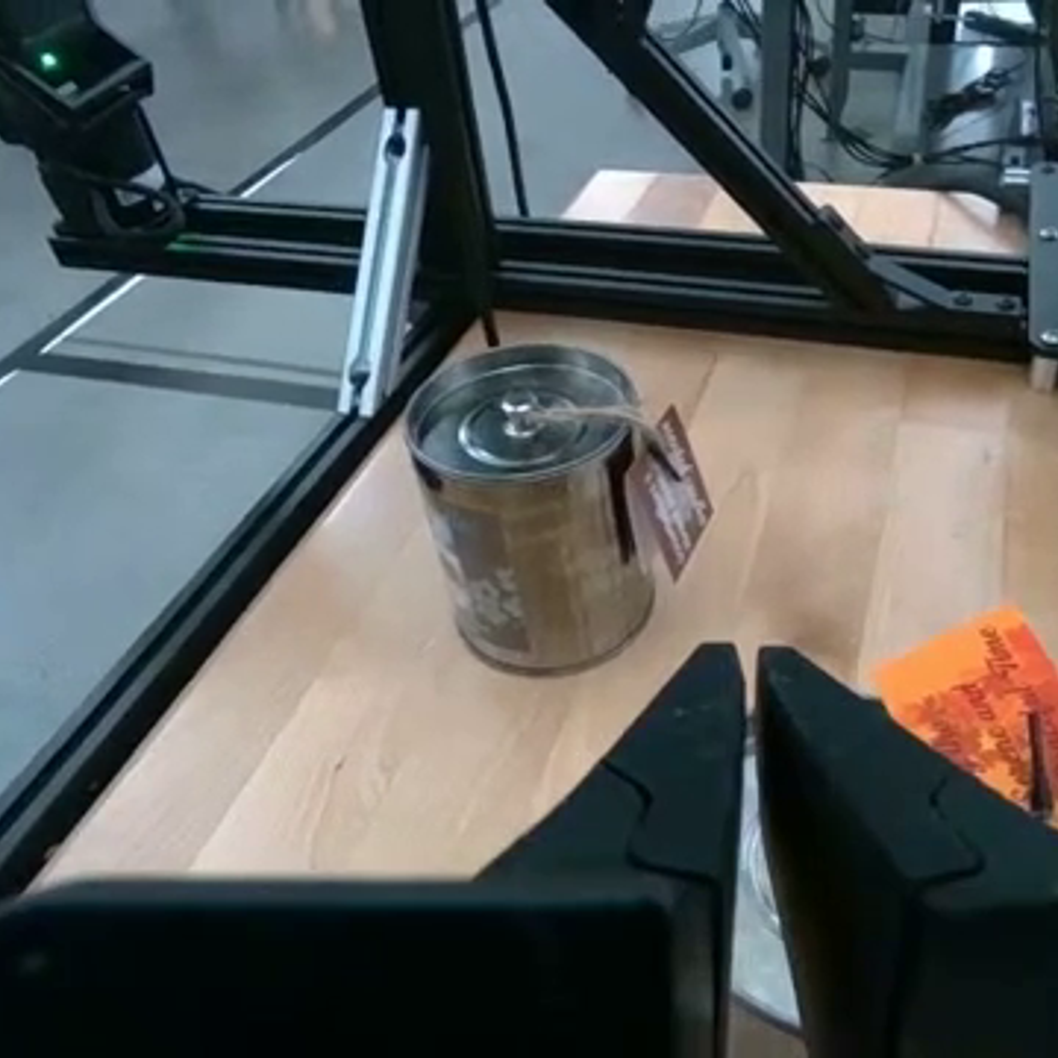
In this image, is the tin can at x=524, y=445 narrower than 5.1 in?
Yes
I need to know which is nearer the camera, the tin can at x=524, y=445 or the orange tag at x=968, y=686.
The orange tag
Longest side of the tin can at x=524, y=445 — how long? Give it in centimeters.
11.3 cm
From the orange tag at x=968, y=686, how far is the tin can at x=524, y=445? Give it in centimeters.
15.4 cm
